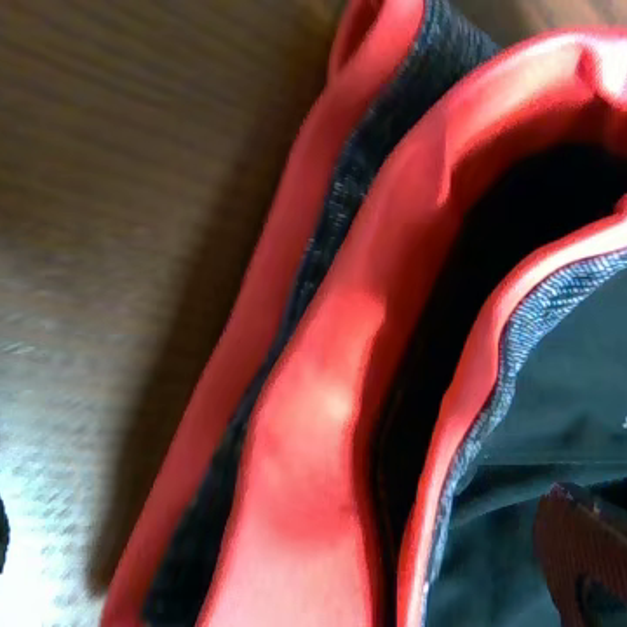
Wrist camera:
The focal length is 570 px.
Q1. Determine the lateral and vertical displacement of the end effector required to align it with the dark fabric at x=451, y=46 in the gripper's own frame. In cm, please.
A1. 3.3 cm right, 7.1 cm up

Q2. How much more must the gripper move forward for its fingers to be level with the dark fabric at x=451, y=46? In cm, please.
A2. 4.3 cm

